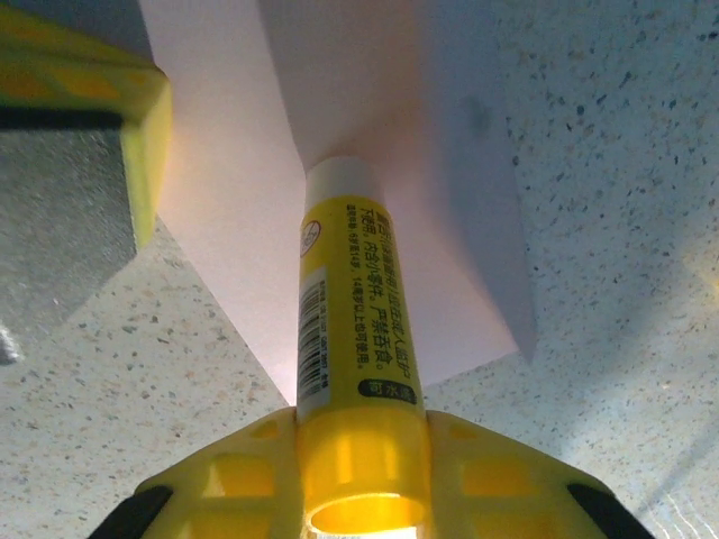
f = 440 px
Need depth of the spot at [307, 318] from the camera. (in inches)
approx. 3.6 in
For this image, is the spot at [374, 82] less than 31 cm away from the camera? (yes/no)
yes
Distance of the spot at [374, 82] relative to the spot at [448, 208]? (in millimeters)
approx. 49 mm
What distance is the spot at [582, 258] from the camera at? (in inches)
approx. 6.9 in
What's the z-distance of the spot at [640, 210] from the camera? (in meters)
approx. 0.166 m
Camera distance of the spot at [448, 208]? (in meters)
approx. 0.150 m
